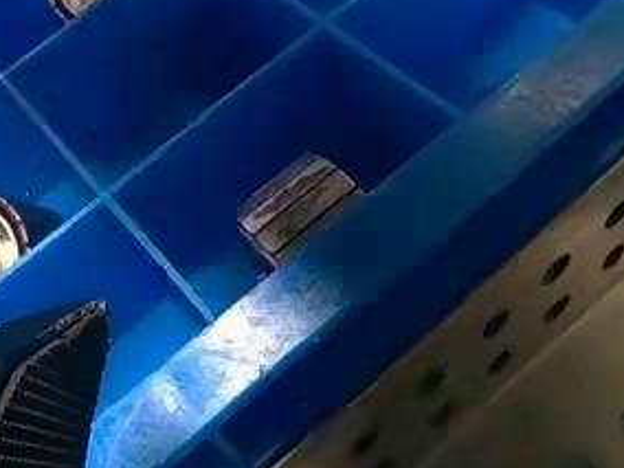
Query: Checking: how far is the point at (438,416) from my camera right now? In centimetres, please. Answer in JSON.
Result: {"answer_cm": 16.5}
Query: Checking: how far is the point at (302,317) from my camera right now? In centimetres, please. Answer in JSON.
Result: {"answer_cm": 12.1}
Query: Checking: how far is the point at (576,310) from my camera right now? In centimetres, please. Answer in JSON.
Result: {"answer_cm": 17.7}
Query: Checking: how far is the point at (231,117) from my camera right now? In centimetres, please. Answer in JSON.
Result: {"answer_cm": 17.6}
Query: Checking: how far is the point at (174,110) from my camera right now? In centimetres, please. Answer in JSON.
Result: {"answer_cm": 22.0}
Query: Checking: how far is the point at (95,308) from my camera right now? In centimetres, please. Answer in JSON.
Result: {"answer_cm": 9.8}
